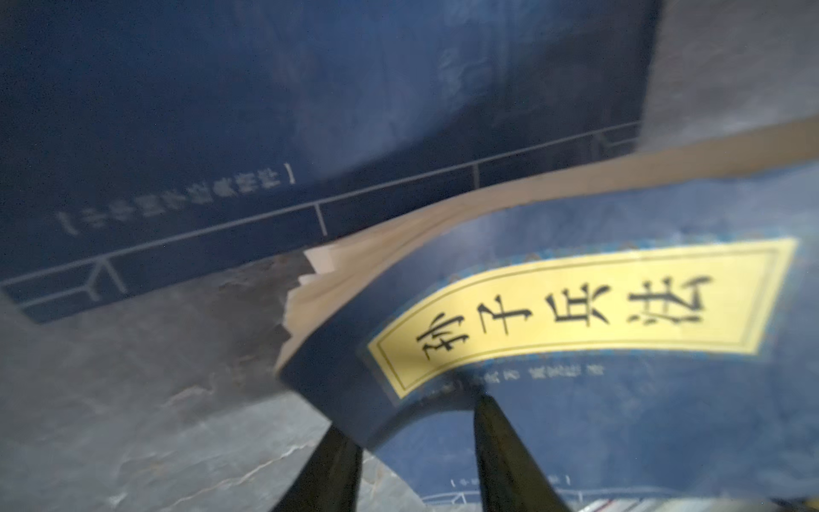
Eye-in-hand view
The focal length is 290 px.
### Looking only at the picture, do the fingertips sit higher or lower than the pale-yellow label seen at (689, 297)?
In the picture, the fingertips appear lower than the pale-yellow label seen at (689, 297).

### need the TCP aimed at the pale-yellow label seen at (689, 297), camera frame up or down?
It has to go up to point at the pale-yellow label seen at (689, 297).

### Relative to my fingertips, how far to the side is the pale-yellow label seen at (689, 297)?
Around 0.053m right.

